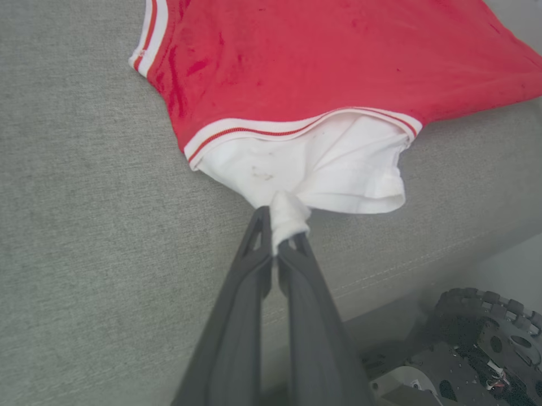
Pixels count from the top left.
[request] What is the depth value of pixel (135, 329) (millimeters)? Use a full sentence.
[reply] The depth at pixel (135, 329) is 163 millimeters.
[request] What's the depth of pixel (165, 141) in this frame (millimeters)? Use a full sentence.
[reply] Pixel (165, 141) has a depth from the camera of 188 millimeters.
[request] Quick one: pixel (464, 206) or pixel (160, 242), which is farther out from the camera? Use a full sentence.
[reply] Of pixel (160, 242) and pixel (464, 206), the one sitting further away is pixel (464, 206).
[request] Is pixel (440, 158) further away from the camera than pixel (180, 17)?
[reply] Yep.
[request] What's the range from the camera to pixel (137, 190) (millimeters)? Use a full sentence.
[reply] Pixel (137, 190) is at a depth of 177 millimeters.
